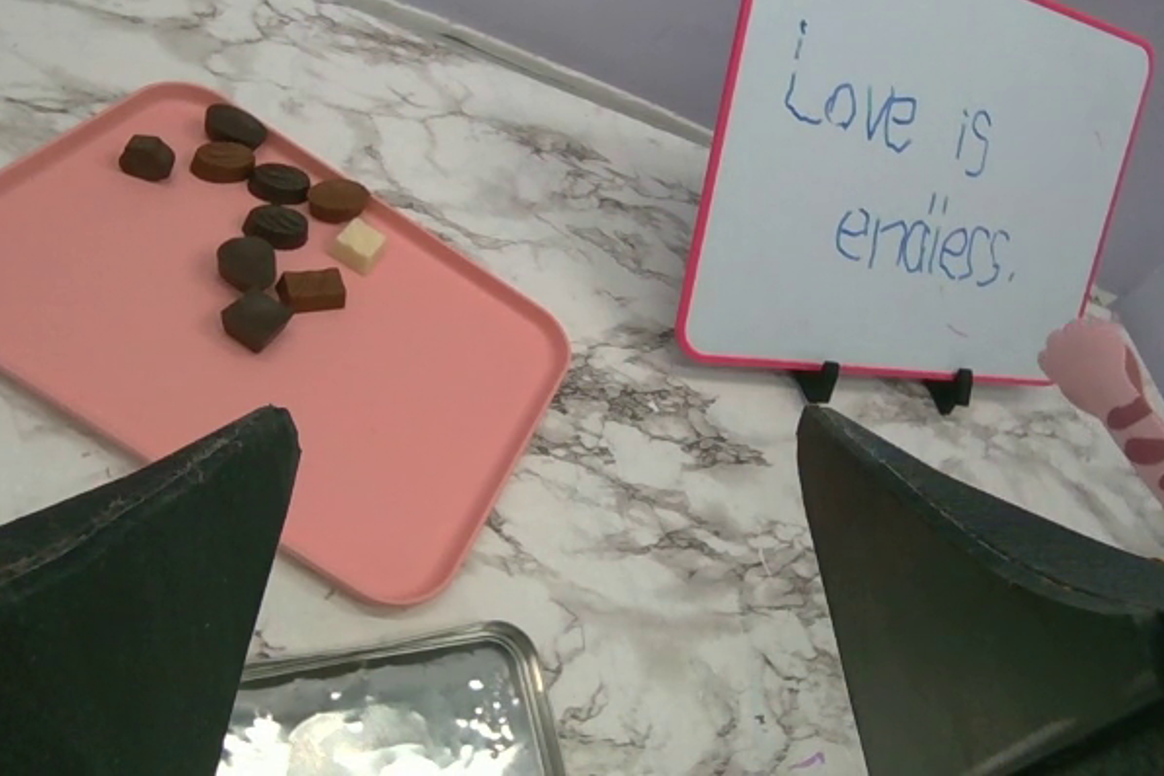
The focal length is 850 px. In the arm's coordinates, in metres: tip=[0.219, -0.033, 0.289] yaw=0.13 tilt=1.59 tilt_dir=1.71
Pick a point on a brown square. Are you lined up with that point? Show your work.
Brown square: pixel (310, 289)
Spot straight below the gripper: (267, 775)
Error right in the picture ≈ -0.034 m, after correcting for the viewing angle (in raw pixels, the point is right of the landing spot)
Error up in the picture ≈ 0.237 m
Picture right, in the arm's axes = (cos(yaw), sin(yaw)) = (cos(0.13), sin(0.13)) = (0.992, 0.130)
Picture up, in the arm's axes = (-sin(yaw), cos(yaw)) = (-0.130, 0.992)
Move = error right · picture right + error up · picture up = -0.034 · (0.992, 0.130) + 0.237 · (-0.130, 0.992) = (-0.065, 0.231) m
Goal = tip + move = (0.219, -0.033) + (-0.065, 0.231) = (0.154, 0.198) m
Distance to move = √((-0.065)² + 0.231²) = 0.240 m
Lined up (within 0.02 m)? 0.240 ≥ 0.02, so no
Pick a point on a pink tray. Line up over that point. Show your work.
Pink tray: pixel (51, 268)
Spot straight below the gripper: (267, 775)
Error right in the picture ≈ -0.157 m
Error up in the picture ≈ 0.214 m
Picture right, in the arm's axes = (cos(yaw), sin(yaw)) = (cos(0.13), sin(0.13)) = (0.992, 0.130)
Picture up, in the arm's axes = (-sin(yaw), cos(yaw)) = (-0.130, 0.992)
Move = error right · picture right + error up · picture up = -0.157 · (0.992, 0.130) + 0.214 · (-0.130, 0.992) = (-0.184, 0.192) m
Goal = tip + move = (0.219, -0.033) + (-0.184, 0.192) = (0.035, 0.159) m
Distance to move = √((-0.184)² + 0.192²) = 0.266 m
Lined up before moving (within 0.02 m)? 0.266 ≥ 0.02, so no
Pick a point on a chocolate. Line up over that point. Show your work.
Chocolate: pixel (223, 160)
Spot straight below the gripper: (267, 775)
Error right in the picture ≈ -0.101 m
Error up in the picture ≈ 0.313 m
Picture right, in the arm's axes = (cos(yaw), sin(yaw)) = (cos(0.13), sin(0.13)) = (0.992, 0.130)
Picture up, in the arm's axes = (-sin(yaw), cos(yaw)) = (-0.130, 0.992)
Move = error right · picture right + error up · picture up = -0.101 · (0.992, 0.130) + 0.313 · (-0.130, 0.992) = (-0.141, 0.297) m
Goal = tip + move = (0.219, -0.033) + (-0.141, 0.297) = (0.078, 0.264) m
Distance to move = √((-0.141)² + 0.297²) = 0.329 m
Lined up before moving (within 0.02 m)? 0.329 ≥ 0.02, so no
